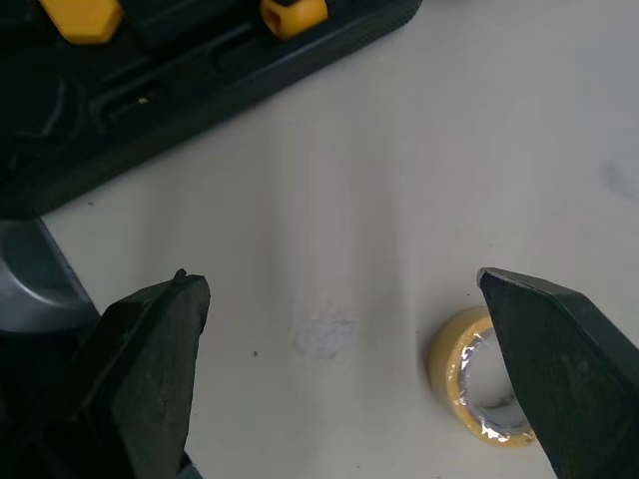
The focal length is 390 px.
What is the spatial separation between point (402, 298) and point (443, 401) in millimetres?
38

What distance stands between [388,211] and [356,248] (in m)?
0.019

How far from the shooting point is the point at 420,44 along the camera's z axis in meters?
0.150

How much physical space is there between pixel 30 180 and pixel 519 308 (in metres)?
0.146

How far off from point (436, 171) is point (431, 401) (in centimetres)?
8.5

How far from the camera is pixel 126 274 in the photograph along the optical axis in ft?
0.474

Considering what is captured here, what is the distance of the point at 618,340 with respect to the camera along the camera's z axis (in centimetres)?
6.1

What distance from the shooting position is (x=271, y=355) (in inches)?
5.63

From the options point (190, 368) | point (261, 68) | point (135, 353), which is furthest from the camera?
point (261, 68)

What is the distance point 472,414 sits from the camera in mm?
129

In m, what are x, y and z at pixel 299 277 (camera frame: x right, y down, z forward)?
(-0.007, 0.013, 0.145)

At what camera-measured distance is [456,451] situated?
0.457ft

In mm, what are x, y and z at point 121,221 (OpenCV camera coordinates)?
(-73, -8, 145)

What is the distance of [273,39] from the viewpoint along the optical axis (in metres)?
0.141

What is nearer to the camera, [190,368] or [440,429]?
[190,368]

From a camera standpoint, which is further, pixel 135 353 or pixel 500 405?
pixel 500 405

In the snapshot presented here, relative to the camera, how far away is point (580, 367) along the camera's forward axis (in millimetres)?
63

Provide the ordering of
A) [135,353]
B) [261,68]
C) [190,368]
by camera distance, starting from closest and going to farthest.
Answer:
1. [135,353]
2. [190,368]
3. [261,68]

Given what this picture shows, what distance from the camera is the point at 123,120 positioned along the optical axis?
5.52 inches

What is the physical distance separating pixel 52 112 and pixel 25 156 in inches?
0.74

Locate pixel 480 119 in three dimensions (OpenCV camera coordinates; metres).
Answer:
(0.062, -0.048, 0.149)

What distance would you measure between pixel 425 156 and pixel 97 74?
0.122m
